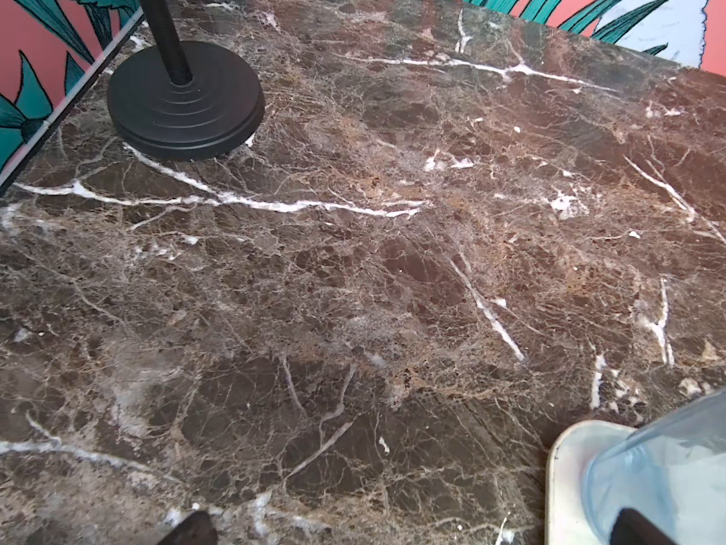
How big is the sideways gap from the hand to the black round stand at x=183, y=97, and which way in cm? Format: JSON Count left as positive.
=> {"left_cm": 16.7}
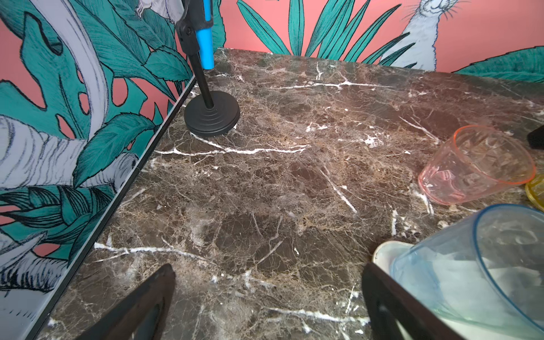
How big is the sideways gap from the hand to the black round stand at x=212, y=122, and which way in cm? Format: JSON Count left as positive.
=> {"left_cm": 9.9}
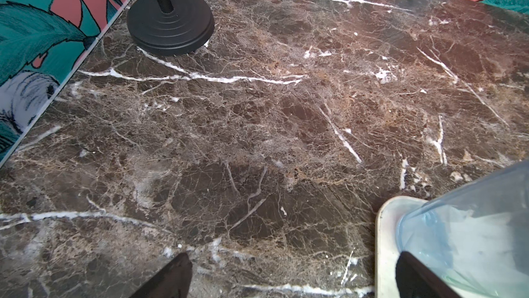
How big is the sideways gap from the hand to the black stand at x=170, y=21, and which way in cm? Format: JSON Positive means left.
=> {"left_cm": 16.1}
